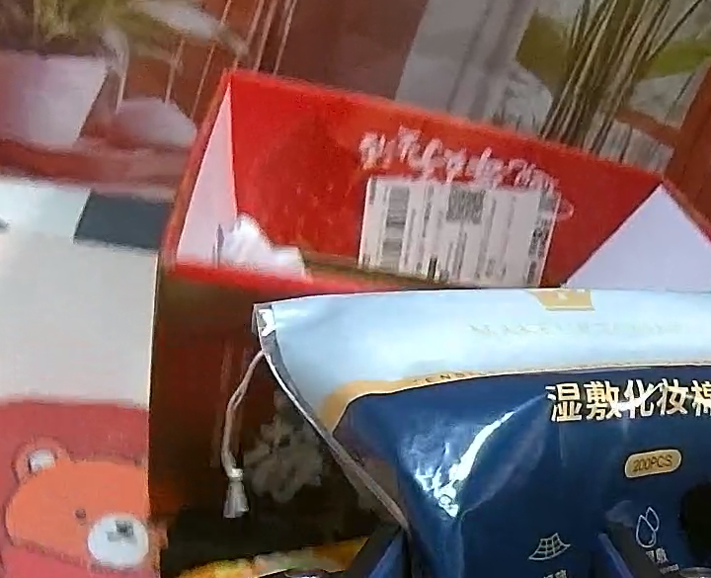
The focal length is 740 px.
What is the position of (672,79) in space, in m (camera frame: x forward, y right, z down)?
(0.629, 0.289, -0.204)

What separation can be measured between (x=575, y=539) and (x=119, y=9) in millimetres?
568

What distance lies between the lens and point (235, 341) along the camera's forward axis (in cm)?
25.0

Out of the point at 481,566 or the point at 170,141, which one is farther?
the point at 170,141

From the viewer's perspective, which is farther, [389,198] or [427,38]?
[427,38]

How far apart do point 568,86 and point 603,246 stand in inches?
8.32

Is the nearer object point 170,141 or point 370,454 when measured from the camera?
point 370,454

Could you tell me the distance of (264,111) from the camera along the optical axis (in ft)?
1.405

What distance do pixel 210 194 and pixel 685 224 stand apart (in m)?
0.283

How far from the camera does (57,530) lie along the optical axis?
278 millimetres

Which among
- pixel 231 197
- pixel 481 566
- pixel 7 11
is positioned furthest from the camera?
pixel 7 11

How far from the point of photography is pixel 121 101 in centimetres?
60.7

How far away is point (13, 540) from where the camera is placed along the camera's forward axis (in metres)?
0.267

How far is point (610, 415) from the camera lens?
0.139 meters

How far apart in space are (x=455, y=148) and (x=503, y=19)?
0.708ft

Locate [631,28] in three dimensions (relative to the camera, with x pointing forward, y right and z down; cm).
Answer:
(60.1, 23.7, -24.0)

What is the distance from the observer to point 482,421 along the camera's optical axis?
0.437 ft

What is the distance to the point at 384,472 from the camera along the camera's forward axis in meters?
0.131

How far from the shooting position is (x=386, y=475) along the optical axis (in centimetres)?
13.1

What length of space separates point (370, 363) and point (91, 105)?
1.785 feet

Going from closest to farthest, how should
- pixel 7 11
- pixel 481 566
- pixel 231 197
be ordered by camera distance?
pixel 481 566
pixel 231 197
pixel 7 11

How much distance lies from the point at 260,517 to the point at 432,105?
440 millimetres

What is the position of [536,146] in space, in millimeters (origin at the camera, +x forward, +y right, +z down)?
(449, 111, -91)
